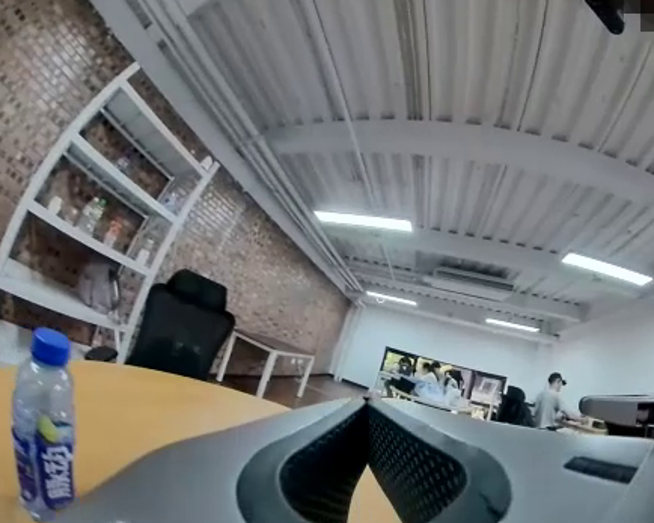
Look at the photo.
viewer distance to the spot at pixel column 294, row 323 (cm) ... 403.4
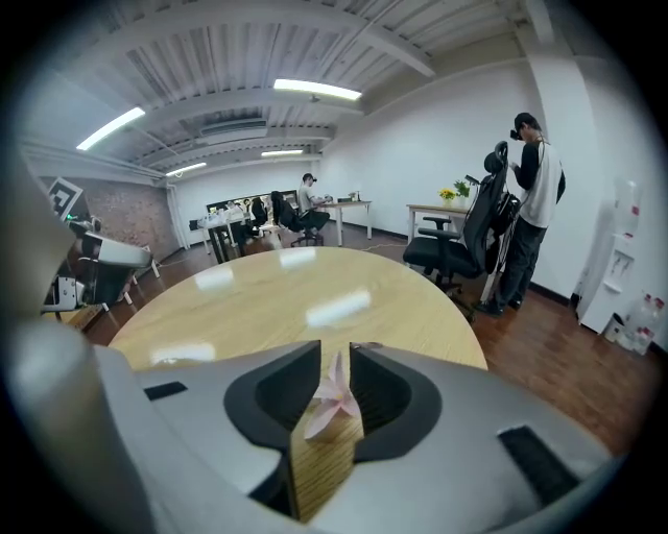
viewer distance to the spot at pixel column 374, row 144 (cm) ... 260.9
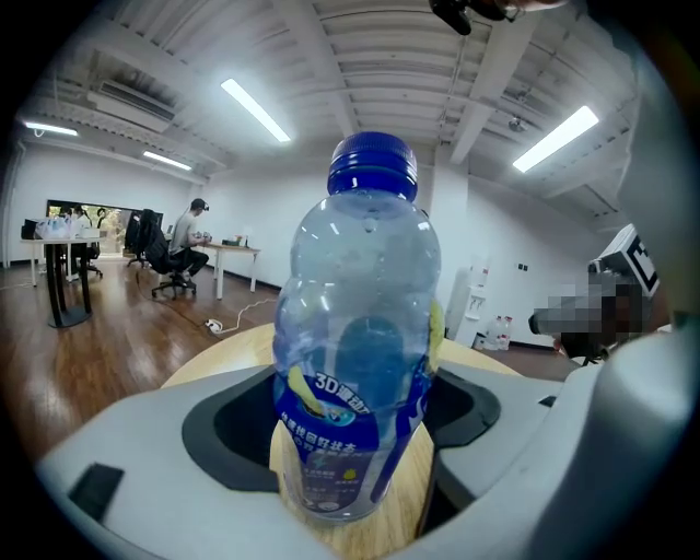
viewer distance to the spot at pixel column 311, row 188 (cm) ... 260.3
